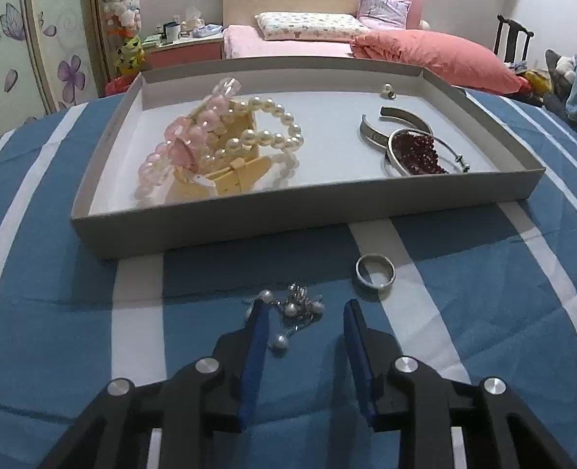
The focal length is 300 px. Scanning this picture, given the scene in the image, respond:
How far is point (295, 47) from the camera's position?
4.381 ft

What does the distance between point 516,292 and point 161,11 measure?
7.357 ft

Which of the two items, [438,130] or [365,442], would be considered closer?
[365,442]

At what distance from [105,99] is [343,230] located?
1.043 feet

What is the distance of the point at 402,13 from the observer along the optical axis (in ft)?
5.329

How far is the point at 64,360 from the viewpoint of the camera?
0.106 meters

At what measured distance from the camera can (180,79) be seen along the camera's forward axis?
257 millimetres

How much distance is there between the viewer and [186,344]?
0.392 feet

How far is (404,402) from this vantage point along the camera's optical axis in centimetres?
6.2

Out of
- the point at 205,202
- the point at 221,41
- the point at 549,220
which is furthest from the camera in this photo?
the point at 221,41

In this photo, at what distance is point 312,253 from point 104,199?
13.0 cm

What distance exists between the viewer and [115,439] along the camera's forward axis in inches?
1.87

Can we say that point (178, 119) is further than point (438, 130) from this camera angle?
No

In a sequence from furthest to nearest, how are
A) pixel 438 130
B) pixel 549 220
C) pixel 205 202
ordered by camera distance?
pixel 438 130 > pixel 549 220 > pixel 205 202

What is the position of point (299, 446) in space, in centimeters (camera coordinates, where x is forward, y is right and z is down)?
(9.4, 0.3, 8.2)

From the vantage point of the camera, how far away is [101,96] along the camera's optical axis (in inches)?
62.96

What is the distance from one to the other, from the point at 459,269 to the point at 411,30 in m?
1.403

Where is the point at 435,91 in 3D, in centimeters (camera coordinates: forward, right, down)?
(29.0, 16.9, -16.9)

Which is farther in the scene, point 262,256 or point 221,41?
point 221,41

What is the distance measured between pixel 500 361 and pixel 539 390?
0.111ft

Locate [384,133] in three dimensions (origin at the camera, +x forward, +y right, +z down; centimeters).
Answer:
(23.7, 8.1, -8.7)

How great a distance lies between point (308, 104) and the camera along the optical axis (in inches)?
10.39

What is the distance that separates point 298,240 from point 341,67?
0.762 feet
